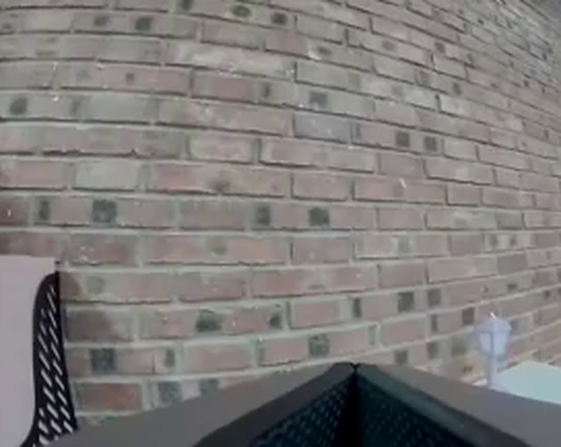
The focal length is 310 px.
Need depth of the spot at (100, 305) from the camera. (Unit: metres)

The depth is 0.487 m.

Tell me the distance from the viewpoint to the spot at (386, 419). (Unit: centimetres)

Roughly 7.6 cm from the viewpoint.

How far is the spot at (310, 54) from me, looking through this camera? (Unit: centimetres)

It's roughly 60.3 cm from the lens.

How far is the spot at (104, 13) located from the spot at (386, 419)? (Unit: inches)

The distance is about 29.2 in.

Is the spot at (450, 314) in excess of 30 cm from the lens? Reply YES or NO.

YES

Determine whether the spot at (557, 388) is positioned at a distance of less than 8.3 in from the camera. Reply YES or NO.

NO

